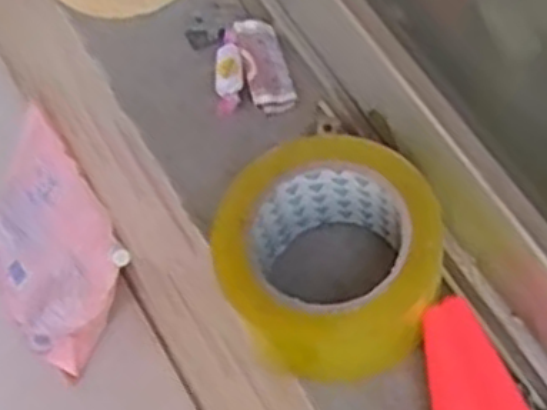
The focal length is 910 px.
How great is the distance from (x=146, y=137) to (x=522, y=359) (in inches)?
10.64

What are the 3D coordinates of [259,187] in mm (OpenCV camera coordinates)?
(-7, -8, 457)

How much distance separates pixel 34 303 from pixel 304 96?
102.2cm

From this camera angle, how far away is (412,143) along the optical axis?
1.573ft

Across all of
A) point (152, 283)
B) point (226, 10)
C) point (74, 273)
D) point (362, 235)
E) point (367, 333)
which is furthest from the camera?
point (74, 273)

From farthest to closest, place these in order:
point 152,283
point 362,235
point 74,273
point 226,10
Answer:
point 74,273
point 152,283
point 226,10
point 362,235

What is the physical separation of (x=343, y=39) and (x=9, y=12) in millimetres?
1437

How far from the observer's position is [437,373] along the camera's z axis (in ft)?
1.436

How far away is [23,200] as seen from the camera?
4.661 ft

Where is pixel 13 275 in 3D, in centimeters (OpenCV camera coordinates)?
(-40.2, 11.1, 147.8)

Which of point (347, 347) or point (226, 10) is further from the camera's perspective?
point (226, 10)

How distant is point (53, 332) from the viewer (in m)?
1.399

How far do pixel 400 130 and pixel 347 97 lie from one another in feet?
0.169

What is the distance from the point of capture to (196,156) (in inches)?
21.77

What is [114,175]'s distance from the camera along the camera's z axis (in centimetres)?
118.7

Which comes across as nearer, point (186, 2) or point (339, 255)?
point (339, 255)

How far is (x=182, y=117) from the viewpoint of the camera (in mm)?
570

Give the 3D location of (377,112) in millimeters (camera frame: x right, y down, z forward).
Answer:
(57, -51, 501)

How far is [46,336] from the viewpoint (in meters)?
1.407

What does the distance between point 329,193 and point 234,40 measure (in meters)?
0.140

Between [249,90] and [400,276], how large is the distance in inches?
7.20

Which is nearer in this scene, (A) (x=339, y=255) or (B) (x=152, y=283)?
(A) (x=339, y=255)

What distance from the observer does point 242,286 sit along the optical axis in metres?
0.435
